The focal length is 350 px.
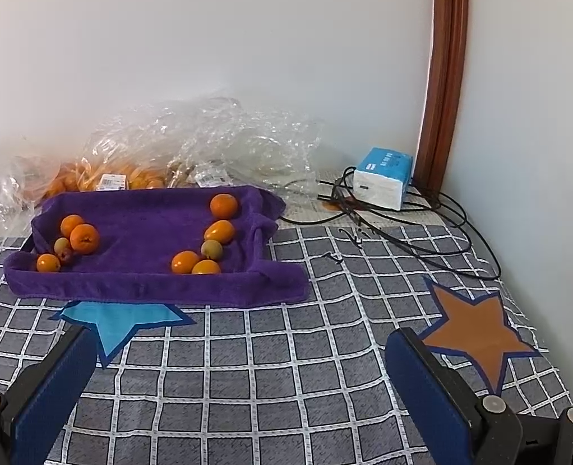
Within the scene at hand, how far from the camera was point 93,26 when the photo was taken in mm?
481

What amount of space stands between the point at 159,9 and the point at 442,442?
671 millimetres

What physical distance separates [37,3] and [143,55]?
0.261 m

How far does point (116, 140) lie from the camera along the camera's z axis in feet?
1.844

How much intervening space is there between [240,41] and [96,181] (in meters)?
0.365

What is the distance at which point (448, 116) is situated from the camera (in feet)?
2.061

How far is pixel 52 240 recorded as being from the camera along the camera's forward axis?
1.388 ft

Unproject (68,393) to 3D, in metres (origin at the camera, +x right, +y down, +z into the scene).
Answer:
(-0.061, 0.047, 0.077)

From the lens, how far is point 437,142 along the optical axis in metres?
0.675

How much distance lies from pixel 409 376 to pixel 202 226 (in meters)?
0.432

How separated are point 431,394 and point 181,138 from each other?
596 millimetres

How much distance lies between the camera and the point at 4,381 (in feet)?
0.787

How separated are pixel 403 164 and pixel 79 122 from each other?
632mm

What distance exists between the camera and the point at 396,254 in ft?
1.566

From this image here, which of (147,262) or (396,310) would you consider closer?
(396,310)

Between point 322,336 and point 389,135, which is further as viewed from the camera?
point 389,135

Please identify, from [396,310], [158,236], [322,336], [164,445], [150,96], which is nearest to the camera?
[164,445]

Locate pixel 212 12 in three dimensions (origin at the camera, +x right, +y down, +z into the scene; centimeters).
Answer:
(-12.0, -39.3, 51.5)

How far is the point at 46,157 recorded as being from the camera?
0.591 metres

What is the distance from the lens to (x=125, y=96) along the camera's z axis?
56.8cm

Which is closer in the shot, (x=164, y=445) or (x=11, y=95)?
(x=164, y=445)

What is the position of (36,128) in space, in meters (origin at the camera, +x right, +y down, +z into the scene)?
(-0.513, -0.220, 0.557)

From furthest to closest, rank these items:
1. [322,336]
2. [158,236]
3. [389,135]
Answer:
[389,135]
[158,236]
[322,336]
